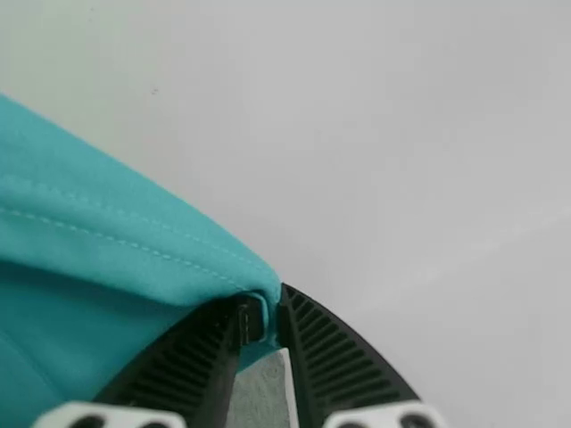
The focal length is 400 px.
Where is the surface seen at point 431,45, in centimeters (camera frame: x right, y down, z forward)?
(13.0, -16.1, 38.3)

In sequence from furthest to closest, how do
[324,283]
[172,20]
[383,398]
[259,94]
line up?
[324,283] > [259,94] > [172,20] > [383,398]

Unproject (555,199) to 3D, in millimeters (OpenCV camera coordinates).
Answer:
(321, -19, 496)

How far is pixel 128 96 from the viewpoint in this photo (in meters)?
0.377

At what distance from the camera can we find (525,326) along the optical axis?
0.461 metres

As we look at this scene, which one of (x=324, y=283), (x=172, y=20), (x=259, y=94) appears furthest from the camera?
(x=324, y=283)

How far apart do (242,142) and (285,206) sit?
10.3cm

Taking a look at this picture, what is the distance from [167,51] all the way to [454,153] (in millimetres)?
326

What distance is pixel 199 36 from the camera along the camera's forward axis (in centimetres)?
35.1

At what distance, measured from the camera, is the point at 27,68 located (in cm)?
34.9

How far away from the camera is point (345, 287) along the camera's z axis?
605 mm

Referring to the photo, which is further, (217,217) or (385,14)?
(217,217)

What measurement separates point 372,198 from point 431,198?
0.077m

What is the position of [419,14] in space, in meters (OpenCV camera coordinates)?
(0.113, -0.180, 0.364)

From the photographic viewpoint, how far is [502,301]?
1.599 ft

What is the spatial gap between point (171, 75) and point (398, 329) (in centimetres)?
42.2

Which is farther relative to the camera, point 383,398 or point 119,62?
point 119,62

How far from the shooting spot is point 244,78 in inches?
14.96

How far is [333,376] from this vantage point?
8.8 centimetres

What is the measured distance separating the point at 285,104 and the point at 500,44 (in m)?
0.214

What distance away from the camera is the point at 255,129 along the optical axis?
41.6cm

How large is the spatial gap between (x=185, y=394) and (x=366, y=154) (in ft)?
1.313

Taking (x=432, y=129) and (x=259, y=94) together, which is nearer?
(x=259, y=94)
